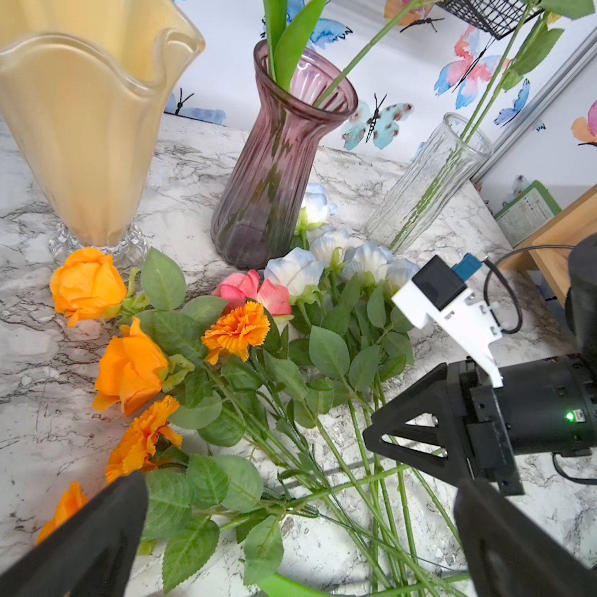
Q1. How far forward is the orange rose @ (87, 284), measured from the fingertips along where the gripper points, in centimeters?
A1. 20.9 cm

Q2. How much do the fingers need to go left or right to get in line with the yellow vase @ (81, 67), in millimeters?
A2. Left by 117 mm

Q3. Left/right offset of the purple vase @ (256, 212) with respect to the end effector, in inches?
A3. Left by 1.8 in

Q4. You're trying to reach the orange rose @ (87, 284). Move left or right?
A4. Left

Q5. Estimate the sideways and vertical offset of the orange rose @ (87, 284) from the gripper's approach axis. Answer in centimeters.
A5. Left by 18.7 cm; down by 3.1 cm

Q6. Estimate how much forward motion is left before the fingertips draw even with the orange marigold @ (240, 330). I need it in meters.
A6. 0.195 m

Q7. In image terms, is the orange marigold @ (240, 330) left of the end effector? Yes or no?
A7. Yes

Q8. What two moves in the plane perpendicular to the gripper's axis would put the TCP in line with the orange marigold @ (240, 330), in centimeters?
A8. Left by 5.3 cm; down by 6.7 cm

